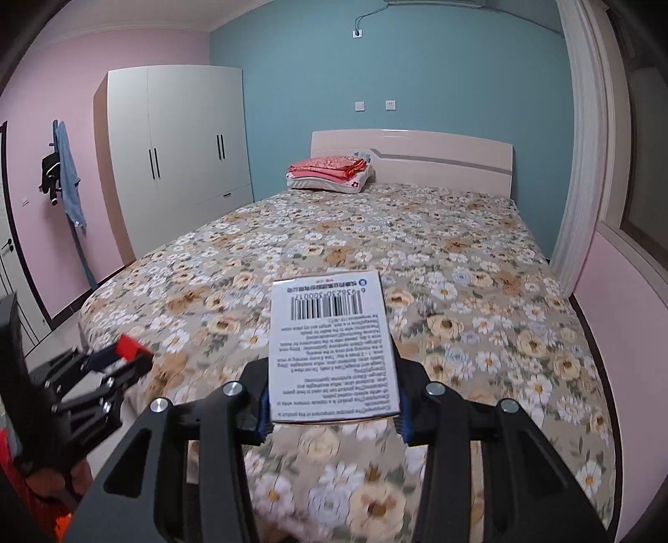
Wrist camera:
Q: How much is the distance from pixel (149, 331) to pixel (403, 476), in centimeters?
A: 67.6 cm
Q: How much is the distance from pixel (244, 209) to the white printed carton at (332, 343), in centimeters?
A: 158.6 cm
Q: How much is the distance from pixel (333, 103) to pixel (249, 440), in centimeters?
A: 241.8 cm
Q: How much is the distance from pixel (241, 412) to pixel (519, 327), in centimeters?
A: 65.5 cm
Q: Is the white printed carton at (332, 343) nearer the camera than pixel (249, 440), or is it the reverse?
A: pixel (249, 440)
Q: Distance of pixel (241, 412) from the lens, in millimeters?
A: 70 mm
